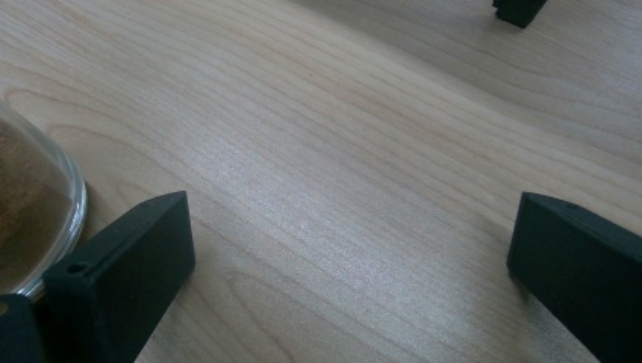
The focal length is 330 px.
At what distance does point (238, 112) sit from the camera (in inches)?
5.06

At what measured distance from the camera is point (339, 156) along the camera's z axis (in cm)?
11.9

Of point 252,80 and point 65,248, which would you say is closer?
point 65,248

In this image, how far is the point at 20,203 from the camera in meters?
0.08

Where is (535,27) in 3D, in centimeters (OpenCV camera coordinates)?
(9.9, -7.1, 15.1)

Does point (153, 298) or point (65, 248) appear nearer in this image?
point (153, 298)

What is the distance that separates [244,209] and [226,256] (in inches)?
0.64

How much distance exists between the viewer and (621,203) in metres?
0.11

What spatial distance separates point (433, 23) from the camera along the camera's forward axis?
152 mm

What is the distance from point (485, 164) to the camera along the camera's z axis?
0.383 ft

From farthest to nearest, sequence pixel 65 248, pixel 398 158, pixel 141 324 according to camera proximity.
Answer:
pixel 398 158, pixel 65 248, pixel 141 324

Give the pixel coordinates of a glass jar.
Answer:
(35, 210)

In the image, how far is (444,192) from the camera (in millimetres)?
112

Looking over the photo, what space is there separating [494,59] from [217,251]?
13.6 centimetres

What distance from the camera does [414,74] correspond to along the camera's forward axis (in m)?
0.14

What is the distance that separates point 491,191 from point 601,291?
5.3cm

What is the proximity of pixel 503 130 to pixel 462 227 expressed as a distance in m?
0.04

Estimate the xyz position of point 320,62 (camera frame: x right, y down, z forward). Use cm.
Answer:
(0.0, -5.1, 14.1)
